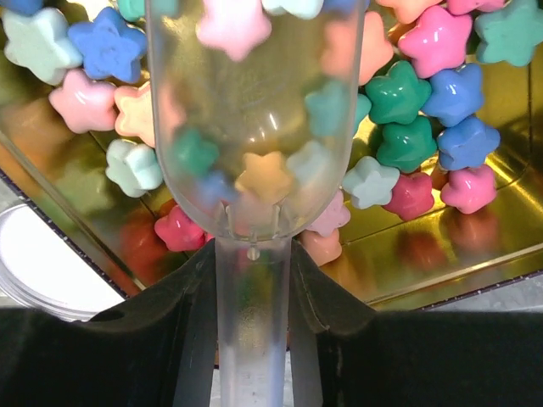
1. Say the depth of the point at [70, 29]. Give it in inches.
About 4.4 inches
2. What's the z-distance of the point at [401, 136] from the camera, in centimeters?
About 14.4 centimeters
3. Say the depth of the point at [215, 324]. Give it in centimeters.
About 11.7 centimeters
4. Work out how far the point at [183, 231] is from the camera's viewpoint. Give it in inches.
About 6.4 inches
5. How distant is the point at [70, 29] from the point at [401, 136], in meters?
About 0.121 meters
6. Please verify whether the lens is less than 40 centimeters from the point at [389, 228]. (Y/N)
Y
